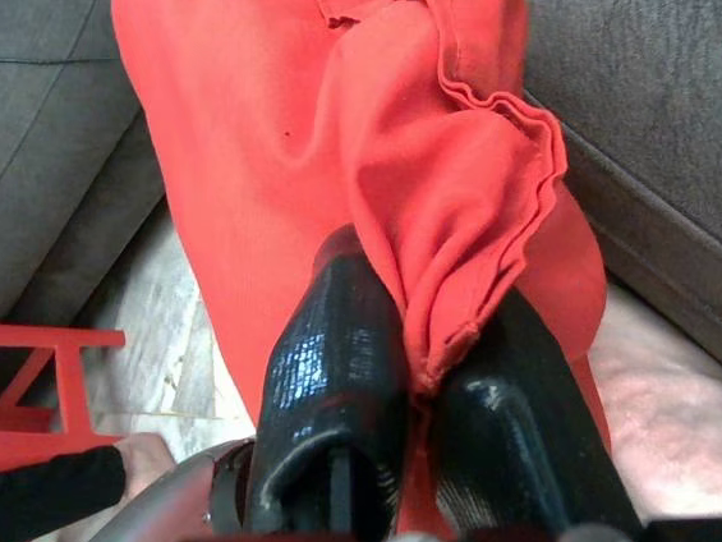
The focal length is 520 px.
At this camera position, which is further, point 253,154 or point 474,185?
point 253,154

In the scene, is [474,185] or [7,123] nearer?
[474,185]

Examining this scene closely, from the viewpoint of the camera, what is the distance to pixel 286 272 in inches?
4.47

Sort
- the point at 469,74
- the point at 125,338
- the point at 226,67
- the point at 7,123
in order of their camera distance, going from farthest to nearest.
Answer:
the point at 125,338
the point at 7,123
the point at 226,67
the point at 469,74

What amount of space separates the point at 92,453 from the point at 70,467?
0.036 metres

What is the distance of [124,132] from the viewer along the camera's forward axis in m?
0.855

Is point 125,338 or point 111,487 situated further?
point 125,338

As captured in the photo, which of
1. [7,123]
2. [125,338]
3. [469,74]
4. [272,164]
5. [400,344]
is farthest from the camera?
[125,338]

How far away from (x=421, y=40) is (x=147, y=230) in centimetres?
102.2

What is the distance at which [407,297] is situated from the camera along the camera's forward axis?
0.212ft

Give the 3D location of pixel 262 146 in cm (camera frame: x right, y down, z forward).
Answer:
(-2.3, -2.9, 12.1)

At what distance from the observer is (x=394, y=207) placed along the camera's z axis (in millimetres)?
72

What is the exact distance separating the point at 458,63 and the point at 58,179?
3.130 feet

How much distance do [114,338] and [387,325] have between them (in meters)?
1.186

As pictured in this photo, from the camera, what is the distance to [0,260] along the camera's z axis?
0.940m

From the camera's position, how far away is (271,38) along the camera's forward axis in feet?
0.434

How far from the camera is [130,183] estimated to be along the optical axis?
0.913 metres

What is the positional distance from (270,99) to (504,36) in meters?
0.057

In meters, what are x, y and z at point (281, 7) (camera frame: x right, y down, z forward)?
(-0.022, -0.073, 0.142)

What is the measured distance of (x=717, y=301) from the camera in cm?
23.9

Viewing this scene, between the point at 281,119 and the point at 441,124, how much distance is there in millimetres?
54

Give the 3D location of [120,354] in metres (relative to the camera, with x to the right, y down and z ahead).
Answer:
(-0.530, 0.183, 1.159)

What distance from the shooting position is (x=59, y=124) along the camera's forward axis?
831mm
